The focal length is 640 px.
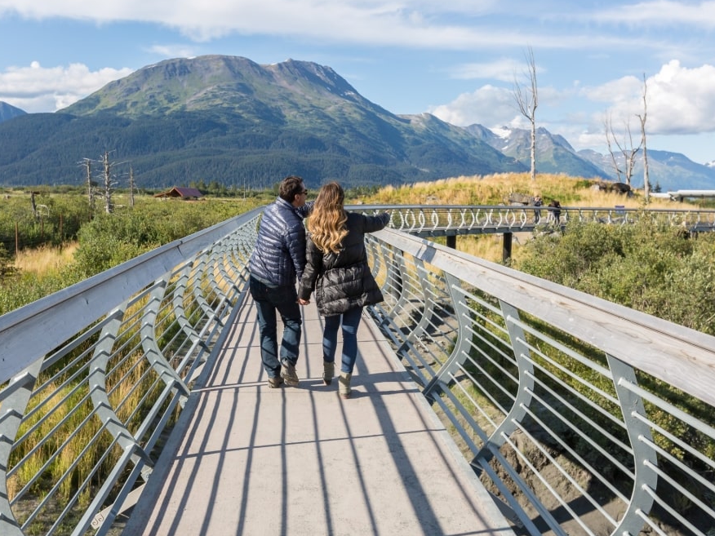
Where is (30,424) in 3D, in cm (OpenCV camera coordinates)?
(-305, 146, 591)

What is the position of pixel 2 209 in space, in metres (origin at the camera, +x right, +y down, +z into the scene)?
(-18.16, -3.01, 32.39)

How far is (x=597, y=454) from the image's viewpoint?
30.7 ft

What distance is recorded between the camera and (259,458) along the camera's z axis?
11.9 feet

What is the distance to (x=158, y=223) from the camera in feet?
90.0

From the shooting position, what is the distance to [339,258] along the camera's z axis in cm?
456

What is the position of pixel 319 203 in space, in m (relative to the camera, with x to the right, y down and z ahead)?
(-0.27, -0.45, 4.46)

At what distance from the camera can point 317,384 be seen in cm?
508

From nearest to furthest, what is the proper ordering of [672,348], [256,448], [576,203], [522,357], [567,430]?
[672,348] < [522,357] < [256,448] < [567,430] < [576,203]

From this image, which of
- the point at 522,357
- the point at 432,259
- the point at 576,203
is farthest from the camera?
the point at 576,203

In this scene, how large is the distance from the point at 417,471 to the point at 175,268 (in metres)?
2.41

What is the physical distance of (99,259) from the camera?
15.4 meters

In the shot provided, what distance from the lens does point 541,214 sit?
108ft

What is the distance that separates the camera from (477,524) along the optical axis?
2944 mm

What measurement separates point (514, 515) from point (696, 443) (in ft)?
19.0

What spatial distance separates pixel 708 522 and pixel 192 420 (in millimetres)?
7152

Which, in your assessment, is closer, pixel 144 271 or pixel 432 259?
pixel 144 271

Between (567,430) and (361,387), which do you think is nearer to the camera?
(361,387)

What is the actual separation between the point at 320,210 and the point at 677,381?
304 centimetres

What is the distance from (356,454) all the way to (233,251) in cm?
837

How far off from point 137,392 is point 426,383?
3.00 metres

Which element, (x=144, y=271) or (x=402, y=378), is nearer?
(x=144, y=271)

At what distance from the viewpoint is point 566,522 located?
7.33 meters
